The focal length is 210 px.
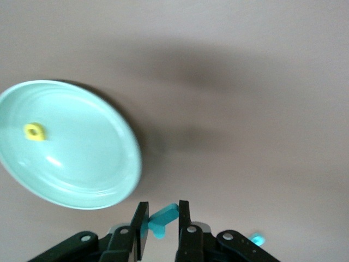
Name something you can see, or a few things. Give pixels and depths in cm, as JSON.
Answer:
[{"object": "green plate", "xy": [126, 143], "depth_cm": 27.9}]

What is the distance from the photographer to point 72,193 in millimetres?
325

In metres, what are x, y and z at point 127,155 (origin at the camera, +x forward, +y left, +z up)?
(0.288, 0.067, -0.030)

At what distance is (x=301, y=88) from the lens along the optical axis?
0.774 feet

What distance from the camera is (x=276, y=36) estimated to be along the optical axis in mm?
215

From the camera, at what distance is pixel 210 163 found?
0.294 meters

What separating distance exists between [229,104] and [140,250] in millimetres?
184

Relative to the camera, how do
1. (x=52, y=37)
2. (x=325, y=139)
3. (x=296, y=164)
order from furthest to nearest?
(x=296, y=164) → (x=325, y=139) → (x=52, y=37)

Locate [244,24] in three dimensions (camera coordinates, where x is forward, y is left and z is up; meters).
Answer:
(0.212, -0.069, 0.110)

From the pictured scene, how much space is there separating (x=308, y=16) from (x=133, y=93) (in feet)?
0.655

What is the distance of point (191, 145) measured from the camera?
283mm

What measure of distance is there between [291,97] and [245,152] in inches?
3.41

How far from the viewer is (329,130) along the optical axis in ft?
0.837

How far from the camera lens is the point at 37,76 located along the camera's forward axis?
25.9 cm

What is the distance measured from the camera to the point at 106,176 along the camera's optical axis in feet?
1.026

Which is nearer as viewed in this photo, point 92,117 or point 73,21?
point 73,21

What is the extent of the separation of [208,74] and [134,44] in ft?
0.291

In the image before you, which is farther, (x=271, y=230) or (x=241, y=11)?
(x=271, y=230)
